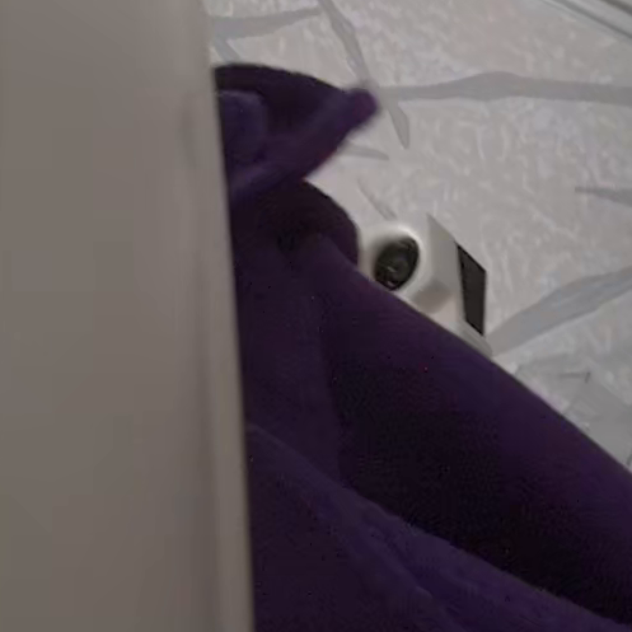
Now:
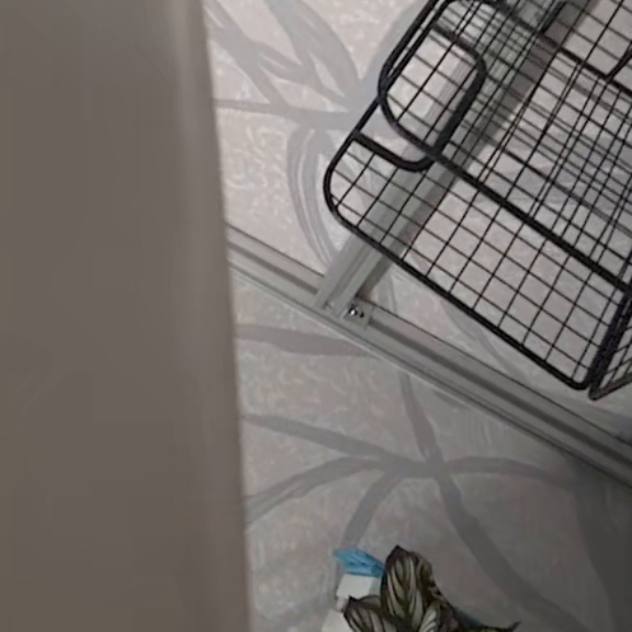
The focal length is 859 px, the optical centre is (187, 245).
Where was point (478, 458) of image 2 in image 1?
out of view
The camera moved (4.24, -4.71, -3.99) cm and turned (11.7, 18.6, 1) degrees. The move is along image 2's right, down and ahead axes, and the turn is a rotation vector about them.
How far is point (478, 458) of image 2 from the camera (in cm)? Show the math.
In image 1: out of view, so can't triangulate
Depth by eye ≈ 86.6 cm
